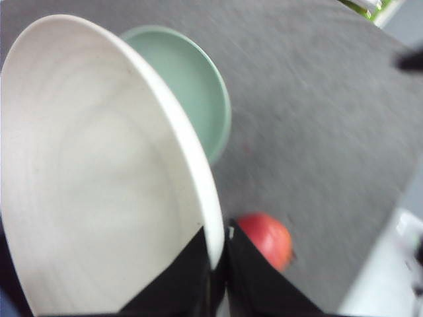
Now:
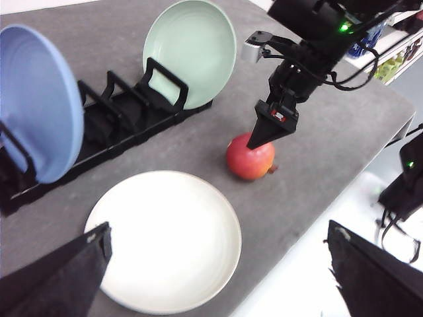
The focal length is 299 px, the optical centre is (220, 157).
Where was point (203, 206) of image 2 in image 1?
out of view
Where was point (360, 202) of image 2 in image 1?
[397, 267]
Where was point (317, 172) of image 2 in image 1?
[344, 232]
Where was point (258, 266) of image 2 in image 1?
out of view
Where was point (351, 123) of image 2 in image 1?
[380, 136]
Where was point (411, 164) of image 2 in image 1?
out of view
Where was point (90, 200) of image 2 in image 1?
out of view
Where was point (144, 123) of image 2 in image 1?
hidden
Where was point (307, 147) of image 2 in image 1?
[329, 192]
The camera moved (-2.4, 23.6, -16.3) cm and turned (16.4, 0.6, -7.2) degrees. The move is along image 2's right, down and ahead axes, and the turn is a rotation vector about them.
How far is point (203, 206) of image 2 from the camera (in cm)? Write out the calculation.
In image 1: out of view, so can't triangulate
Depth ≈ 46.1 cm
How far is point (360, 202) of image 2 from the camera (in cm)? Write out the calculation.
In image 1: (397, 267)
Lens distortion: small
Corrected for the turn = (397, 267) rotated by (-16.4, -0.6, 7.2) degrees = (401, 405)
Shift in y = 405 - 202 = 203 px
Pixels from centre = 405 - 157 = 248 px
Depth = (focal length * move down - pixels from centre * move ahead) / shift = (299 * 23.6 - 248 * (-16.3)) / 203 = (7056.4 - (-4042.4)) / 203 = 11098.8 / 203 = 54.7 cm
